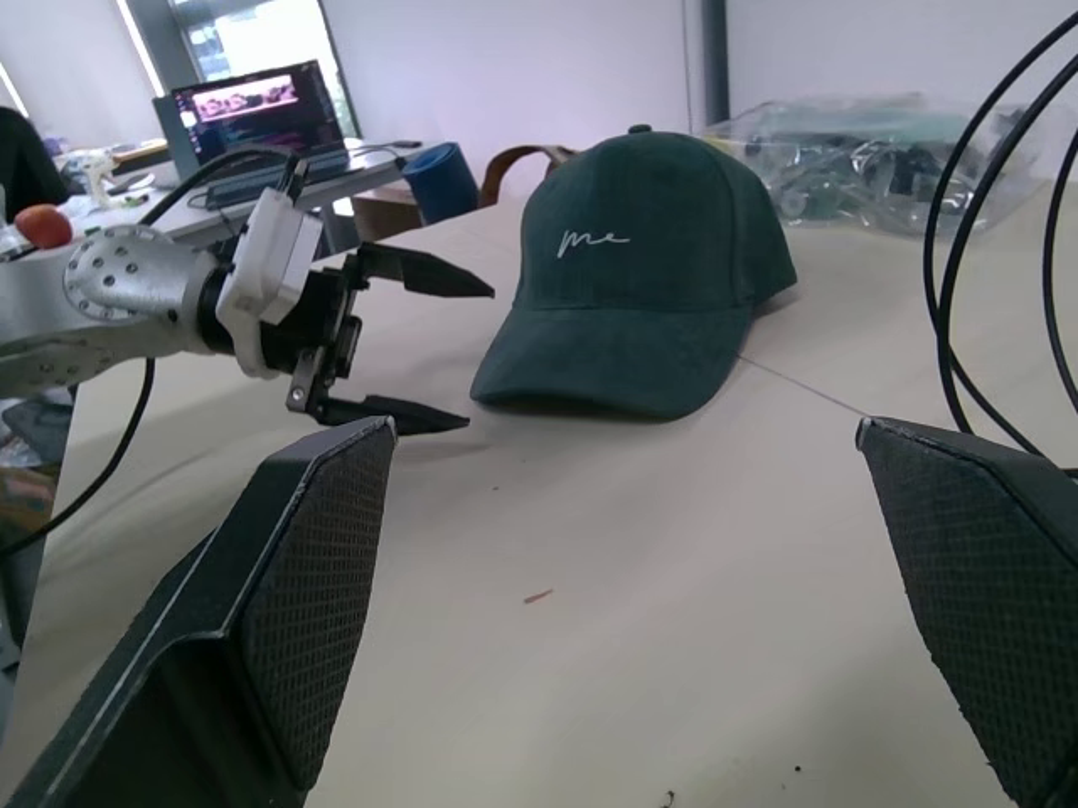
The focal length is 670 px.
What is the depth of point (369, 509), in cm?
9.1
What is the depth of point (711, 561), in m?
0.269
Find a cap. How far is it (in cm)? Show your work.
Location: (652, 243)
Edge pixels: (523, 250), (751, 318)
Size in the image = √((751 - 523)² + (318 - 250)²) = 238 px
Actual size ≈ 16.2 cm
Distance from the camera = focal length × actual size / size in the image = 670 × 16.2 / 238 = 45.6 cm
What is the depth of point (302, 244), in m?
0.311
